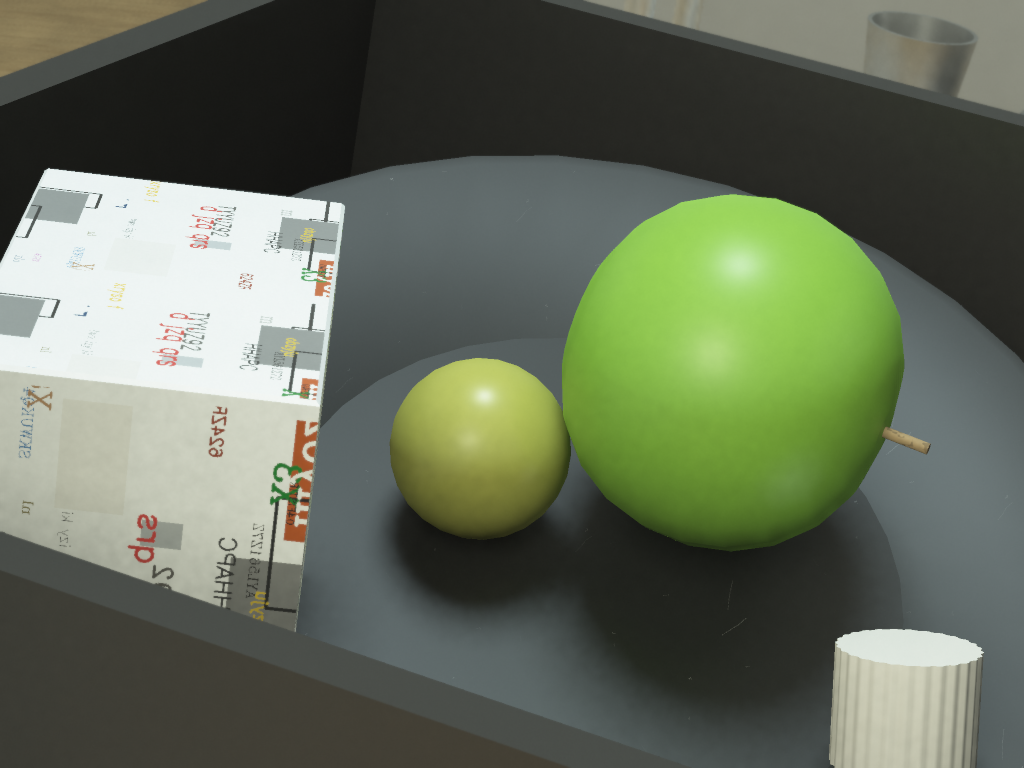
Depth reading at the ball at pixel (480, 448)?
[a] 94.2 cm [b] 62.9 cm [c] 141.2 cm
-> [b] 62.9 cm
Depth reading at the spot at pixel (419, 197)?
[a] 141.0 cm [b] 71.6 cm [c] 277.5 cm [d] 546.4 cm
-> [b] 71.6 cm
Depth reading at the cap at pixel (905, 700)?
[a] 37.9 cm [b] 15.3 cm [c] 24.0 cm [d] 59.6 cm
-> [d] 59.6 cm
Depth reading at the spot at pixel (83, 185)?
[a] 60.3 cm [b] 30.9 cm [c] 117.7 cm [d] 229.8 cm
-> [a] 60.3 cm
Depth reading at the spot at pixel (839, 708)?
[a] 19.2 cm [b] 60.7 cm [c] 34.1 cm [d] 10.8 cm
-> [b] 60.7 cm
